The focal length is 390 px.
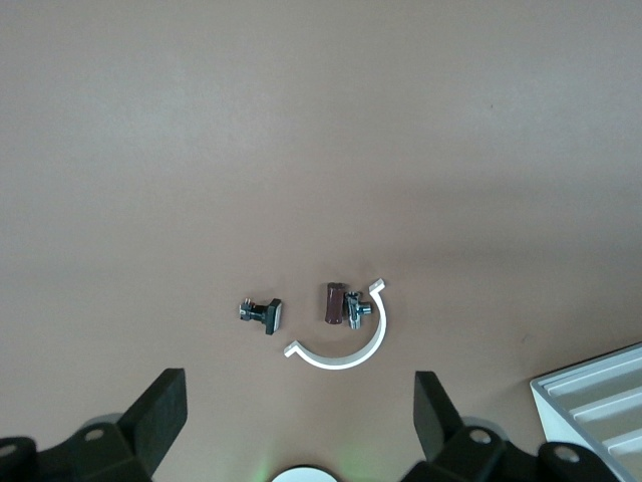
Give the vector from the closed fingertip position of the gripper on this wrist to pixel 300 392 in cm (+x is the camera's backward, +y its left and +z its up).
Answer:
(-50.8, 3.1, -19.2)

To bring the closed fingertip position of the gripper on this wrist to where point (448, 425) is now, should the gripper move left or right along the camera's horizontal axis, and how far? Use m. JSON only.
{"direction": "right", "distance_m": 0.048}

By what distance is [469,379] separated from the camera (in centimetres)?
67.1

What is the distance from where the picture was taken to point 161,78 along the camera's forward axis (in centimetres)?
55.0

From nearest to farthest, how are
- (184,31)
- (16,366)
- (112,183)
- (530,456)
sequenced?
(530,456), (184,31), (112,183), (16,366)

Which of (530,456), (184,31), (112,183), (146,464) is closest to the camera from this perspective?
(530,456)

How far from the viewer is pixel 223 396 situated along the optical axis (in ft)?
2.21

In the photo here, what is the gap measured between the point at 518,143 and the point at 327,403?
1.718 ft

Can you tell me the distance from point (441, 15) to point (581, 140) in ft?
0.91

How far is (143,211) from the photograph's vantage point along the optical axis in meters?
0.59

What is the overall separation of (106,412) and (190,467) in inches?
7.08

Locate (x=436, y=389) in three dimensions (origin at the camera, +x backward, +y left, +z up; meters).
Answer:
(-0.134, -0.039, -0.050)

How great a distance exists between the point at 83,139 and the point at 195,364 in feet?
1.29

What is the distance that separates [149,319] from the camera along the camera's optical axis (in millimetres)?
638

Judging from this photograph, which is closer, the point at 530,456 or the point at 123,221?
the point at 530,456

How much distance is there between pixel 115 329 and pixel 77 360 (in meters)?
0.09

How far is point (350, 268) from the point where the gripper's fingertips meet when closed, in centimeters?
45.9

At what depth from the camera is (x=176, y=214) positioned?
59.7 cm

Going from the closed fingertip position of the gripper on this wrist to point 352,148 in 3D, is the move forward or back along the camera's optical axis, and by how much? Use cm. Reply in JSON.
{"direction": "forward", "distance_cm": 41.2}

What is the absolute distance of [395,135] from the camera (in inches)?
22.55

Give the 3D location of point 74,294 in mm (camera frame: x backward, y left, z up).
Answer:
(-626, 405, -80)

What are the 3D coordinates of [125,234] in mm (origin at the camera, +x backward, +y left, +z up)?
(-603, 309, 17)

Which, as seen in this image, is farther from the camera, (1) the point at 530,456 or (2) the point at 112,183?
(2) the point at 112,183

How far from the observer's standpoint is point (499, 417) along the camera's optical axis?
0.69 metres

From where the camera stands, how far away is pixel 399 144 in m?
0.58

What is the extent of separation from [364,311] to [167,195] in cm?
35.5

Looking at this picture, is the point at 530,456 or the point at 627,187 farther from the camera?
the point at 627,187
